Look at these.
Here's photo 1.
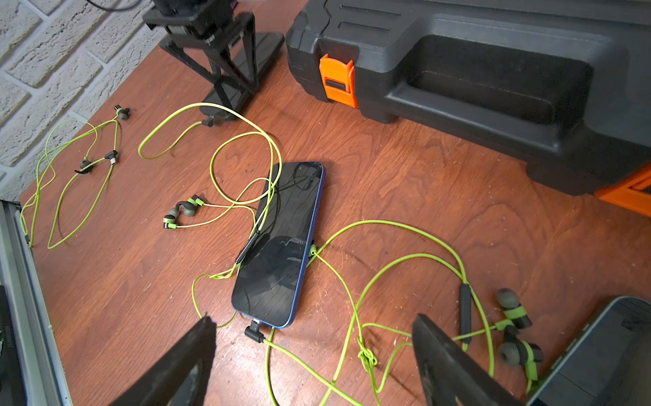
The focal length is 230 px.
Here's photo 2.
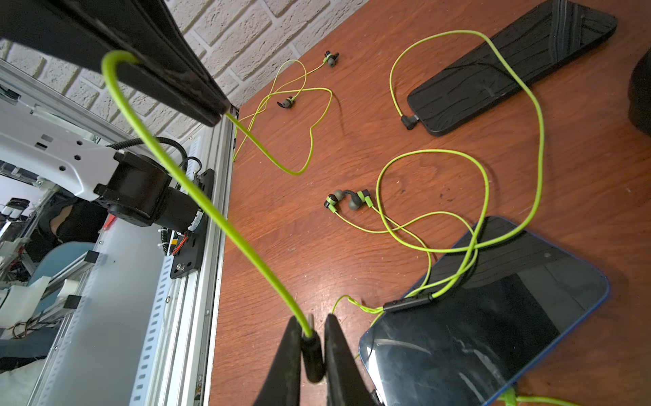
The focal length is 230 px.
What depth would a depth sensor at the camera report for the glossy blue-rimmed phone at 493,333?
About 13.8 centimeters
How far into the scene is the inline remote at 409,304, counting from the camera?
About 16.4 centimeters
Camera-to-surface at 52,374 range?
About 52.1 centimeters
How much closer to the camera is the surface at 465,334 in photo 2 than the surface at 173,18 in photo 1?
7.3 centimeters
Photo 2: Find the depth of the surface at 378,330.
About 17.7 centimeters
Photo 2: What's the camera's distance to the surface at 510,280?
About 14.5 centimeters
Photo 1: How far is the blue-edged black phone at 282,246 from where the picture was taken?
About 21.0 centimeters
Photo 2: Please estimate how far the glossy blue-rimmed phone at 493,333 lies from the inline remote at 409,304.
About 4.9 centimeters
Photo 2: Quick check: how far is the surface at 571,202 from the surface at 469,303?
About 9.2 centimeters
